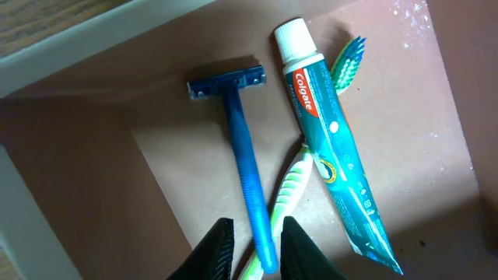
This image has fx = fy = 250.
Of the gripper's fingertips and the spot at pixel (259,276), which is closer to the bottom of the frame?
The spot at pixel (259,276) is nearer the bottom of the frame than the gripper's fingertips.
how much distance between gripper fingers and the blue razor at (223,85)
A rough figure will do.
Around 7 cm to the blue razor at (223,85).
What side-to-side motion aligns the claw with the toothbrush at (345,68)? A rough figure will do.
Just about 5 cm to the right.
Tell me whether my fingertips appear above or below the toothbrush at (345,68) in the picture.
In the picture, the fingertips are below the toothbrush at (345,68).
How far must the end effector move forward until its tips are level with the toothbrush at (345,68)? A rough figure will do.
The toothbrush at (345,68): 7 cm.
